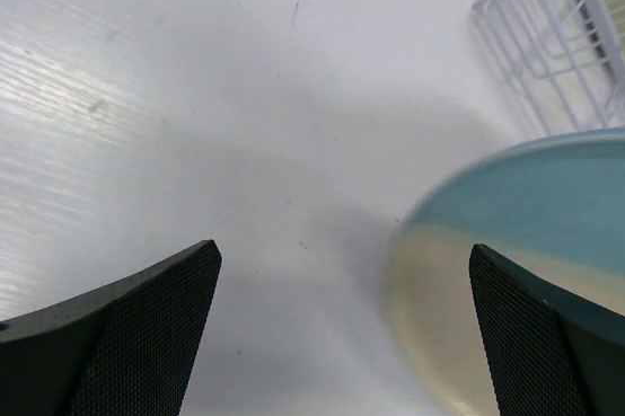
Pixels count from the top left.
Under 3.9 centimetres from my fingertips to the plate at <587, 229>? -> no
